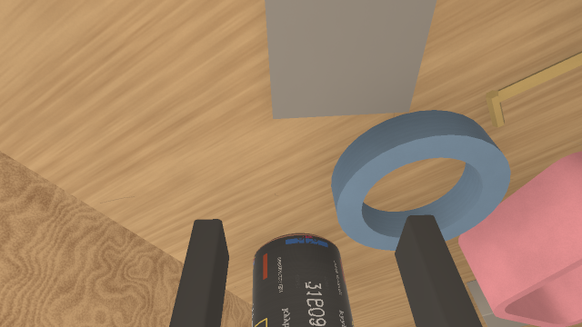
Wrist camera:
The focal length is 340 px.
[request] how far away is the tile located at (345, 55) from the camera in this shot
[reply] approx. 6.7 inches
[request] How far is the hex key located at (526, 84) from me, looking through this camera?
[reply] approx. 7.3 inches
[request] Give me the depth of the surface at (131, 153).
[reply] approx. 8.2 inches
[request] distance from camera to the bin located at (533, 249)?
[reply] approx. 9.1 inches
